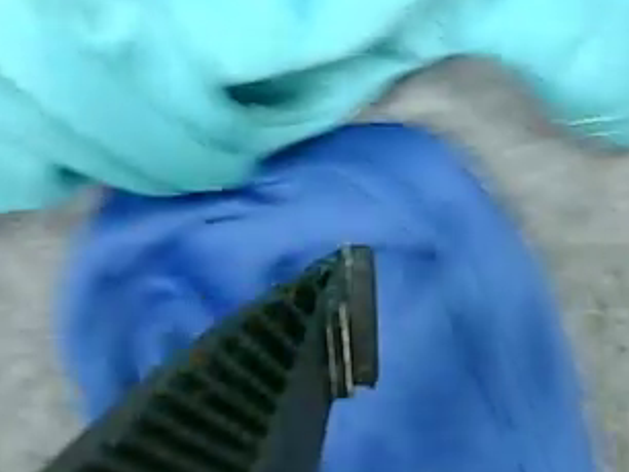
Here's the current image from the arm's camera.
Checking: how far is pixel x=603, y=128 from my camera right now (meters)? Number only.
0.190
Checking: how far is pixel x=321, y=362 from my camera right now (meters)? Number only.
0.116
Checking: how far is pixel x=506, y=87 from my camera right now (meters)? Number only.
0.193
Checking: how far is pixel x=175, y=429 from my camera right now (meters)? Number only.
0.096
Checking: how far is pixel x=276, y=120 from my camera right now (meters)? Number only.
0.178
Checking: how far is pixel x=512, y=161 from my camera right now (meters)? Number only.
0.196
